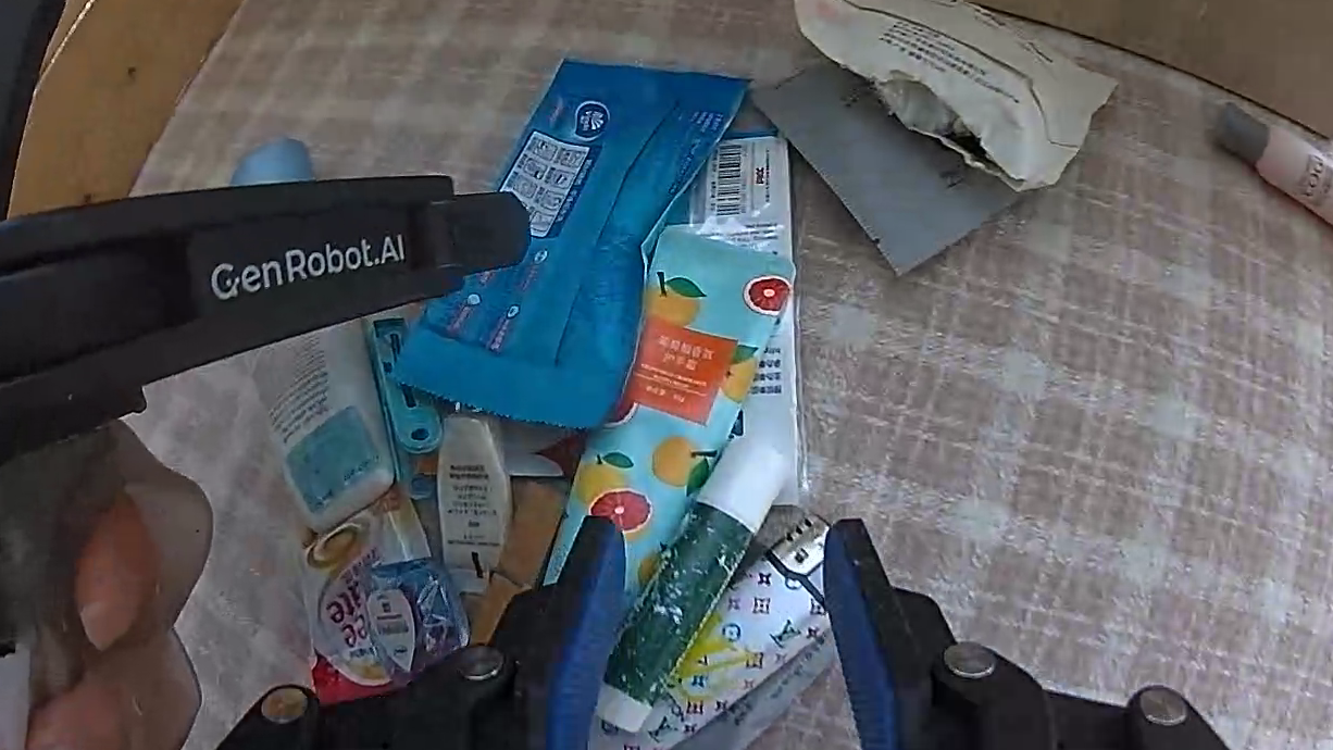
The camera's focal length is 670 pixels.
Since the small pink tube won't move, the torn white wrapper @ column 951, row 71 must go to the right in the image to meet it.
the on-screen vertical direction for getting the torn white wrapper to the grey card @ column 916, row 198 is down
Horizontal move in the image needed to bring the fruit-print pouch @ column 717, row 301 to the small pink tube: right.
If the robot picked up the grey card, it would carry it to the small pink tube by moving it to the right in the frame.
Along the image's vertical axis, the small pink tube is displaced from the fruit-print pouch in this direction: up.
